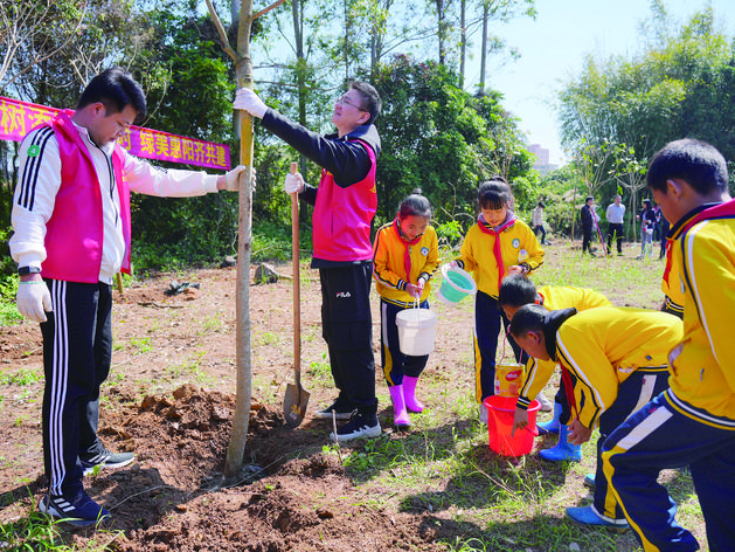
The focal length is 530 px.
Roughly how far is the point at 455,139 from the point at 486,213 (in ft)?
37.2

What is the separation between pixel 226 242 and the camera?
12402 mm

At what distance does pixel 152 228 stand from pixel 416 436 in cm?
993

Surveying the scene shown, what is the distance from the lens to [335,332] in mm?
3315

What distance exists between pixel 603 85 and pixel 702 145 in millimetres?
25198

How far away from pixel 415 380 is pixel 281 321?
3.06 m

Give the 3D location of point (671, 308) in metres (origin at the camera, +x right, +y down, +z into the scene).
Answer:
(1.85, 0.20, 3.21)

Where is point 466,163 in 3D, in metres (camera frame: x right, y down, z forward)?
(2.74, -3.11, 14.50)

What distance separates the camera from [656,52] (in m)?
23.3

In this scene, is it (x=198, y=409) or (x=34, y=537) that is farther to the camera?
(x=198, y=409)

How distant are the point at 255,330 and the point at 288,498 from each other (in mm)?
3683

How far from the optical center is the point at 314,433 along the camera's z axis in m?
3.41

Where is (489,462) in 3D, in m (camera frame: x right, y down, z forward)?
(0.70, 1.08, 3.05)

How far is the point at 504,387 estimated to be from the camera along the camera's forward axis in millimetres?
3027

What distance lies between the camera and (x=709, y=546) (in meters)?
1.88

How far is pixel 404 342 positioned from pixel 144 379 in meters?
2.38

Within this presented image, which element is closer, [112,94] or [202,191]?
[112,94]

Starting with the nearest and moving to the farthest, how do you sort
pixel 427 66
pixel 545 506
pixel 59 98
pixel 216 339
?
1. pixel 545 506
2. pixel 216 339
3. pixel 59 98
4. pixel 427 66

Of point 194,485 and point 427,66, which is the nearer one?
point 194,485

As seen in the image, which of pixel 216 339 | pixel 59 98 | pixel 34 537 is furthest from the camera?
pixel 59 98

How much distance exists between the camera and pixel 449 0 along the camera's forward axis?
711 inches

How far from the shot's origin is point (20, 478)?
2744 millimetres

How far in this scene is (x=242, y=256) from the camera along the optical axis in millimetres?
2743
